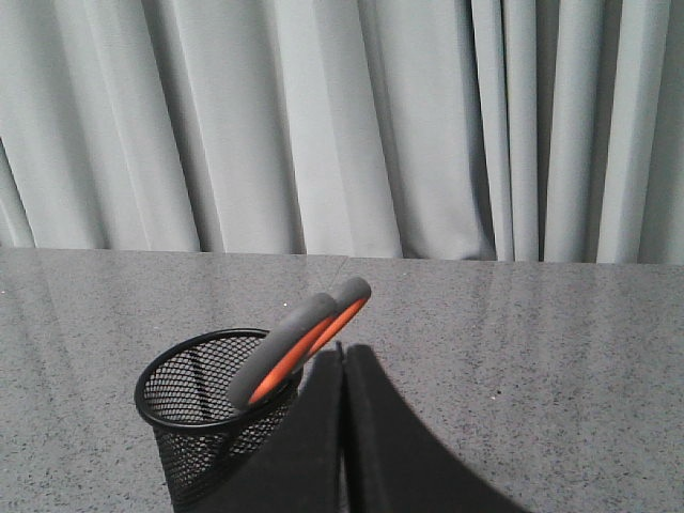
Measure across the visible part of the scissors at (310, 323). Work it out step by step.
Real span ≈ 7.7 cm
Opposite edges: (231, 401), (359, 277)
Apparent span = sqrt((359 - 231)^2 + (401 - 277)^2) = 178 px
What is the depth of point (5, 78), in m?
0.693
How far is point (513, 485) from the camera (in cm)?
31.7
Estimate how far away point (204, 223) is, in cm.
73.4
